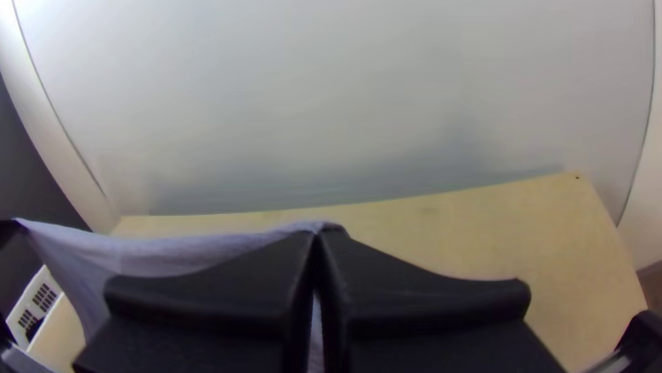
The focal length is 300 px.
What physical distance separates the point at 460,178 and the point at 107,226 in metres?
1.558

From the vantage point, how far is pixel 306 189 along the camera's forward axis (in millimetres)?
739

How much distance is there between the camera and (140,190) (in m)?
0.924

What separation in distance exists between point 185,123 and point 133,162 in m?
0.322

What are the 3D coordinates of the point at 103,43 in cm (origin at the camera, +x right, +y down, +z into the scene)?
(-60.4, -36.3, 57.0)

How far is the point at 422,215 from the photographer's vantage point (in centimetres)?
49.0

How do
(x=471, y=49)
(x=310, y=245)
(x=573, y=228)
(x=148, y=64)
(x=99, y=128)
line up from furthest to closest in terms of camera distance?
(x=99, y=128)
(x=148, y=64)
(x=471, y=49)
(x=573, y=228)
(x=310, y=245)

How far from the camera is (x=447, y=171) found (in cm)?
62.3

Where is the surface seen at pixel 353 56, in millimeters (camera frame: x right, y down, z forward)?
(41, -232, 508)

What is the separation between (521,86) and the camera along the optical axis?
469 mm

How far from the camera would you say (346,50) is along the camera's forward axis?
0.504m

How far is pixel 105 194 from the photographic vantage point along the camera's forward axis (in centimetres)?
103.1

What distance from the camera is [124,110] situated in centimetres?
70.2

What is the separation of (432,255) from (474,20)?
389 mm

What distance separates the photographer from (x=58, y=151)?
95.3 centimetres

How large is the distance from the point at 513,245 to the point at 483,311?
421 millimetres

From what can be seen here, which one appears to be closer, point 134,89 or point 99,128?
point 134,89

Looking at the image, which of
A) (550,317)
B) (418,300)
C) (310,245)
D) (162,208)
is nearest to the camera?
(418,300)

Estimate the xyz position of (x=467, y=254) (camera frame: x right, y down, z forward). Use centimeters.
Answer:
(19.5, 10.1, 40.0)

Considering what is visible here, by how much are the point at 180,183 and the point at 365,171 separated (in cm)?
55.1

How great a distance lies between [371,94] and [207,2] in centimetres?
37.4

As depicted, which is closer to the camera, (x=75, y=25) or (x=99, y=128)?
(x=75, y=25)

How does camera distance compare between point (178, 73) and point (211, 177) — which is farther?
point (211, 177)
